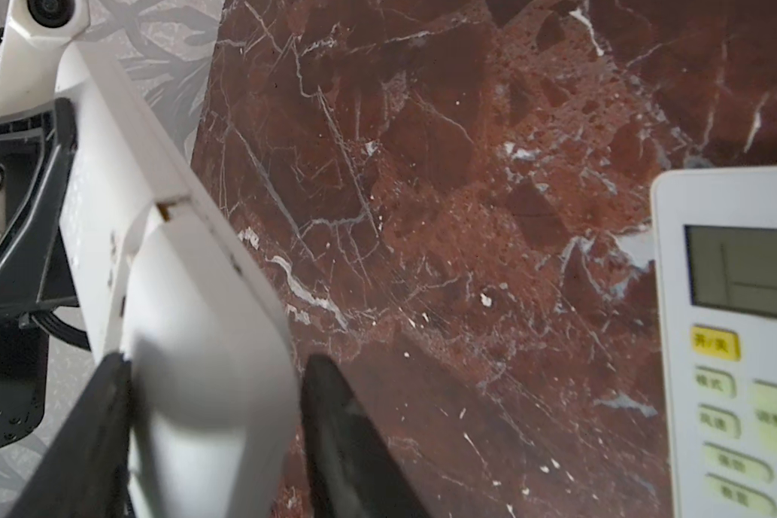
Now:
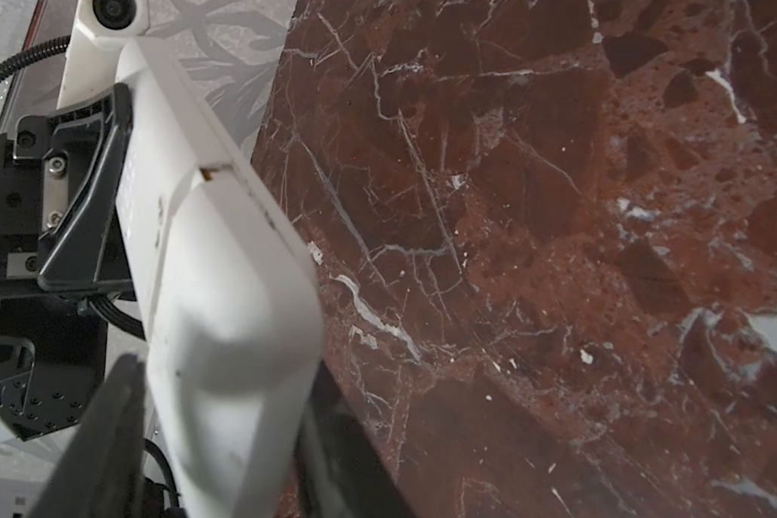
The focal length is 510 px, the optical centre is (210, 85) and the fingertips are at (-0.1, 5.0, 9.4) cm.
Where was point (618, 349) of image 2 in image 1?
[512, 288]
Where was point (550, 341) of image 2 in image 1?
[455, 290]
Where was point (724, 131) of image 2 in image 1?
[587, 65]
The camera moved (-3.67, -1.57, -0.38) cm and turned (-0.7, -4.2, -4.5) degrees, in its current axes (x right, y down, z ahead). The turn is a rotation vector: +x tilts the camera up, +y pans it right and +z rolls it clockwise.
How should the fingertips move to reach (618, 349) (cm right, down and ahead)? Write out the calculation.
Match in image 1: (512, 288)
Lens distortion: small
Without the rotation = (512, 288) rotated by (0.7, 4.2, 4.5) degrees = (545, 316)
Shift in x = 545 - 618 = -73 px
Pixels from centre = 545 - 210 = 335 px
Depth = (focal length * move right - pixels from centre * move ahead) / shift = (510 * (-3.67) - 335 * (-0.38)) / (-73) = (-1871.7 - (-127.3)) / (-73) = -1744.4 / (-73) = 23.9 cm
Right of the camera ≈ 19.3 cm
Down from the camera ≈ 11.5 cm
Offset = (right, down, depth) - fingertips = (19.3, 11.5, 23.9) - (-0.1, 5.0, 9.4) = (19.4, 6.5, 14.5) cm
If I closed now, would that point be between the fingertips? no
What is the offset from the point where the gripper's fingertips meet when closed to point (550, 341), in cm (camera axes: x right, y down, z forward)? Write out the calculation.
Match in image 1: (455, 290)
Lens distortion: small
Without the rotation = (455, 290) rotated by (0.7, 4.2, 4.5) degrees = (484, 311)
Shift in x = 484 - 550 = -66 px
Pixels from centre = 484 - 210 = 274 px
Depth = (focal length * move right - pixels from centre * move ahead) / shift = (510 * (-3.67) - 274 * (-0.38)) / (-66) = (-1871.7 - (-104.12)) / (-66) = -1767.58 / (-66) = 26.8 cm
Right of the camera ≈ 17.9 cm
Down from the camera ≈ 12.6 cm
Offset = (right, down, depth) - fingertips = (17.9, 12.6, 26.8) - (-0.1, 5.0, 9.4) = (18.0, 7.6, 17.4) cm
If I closed now, would that point be between the fingertips? no
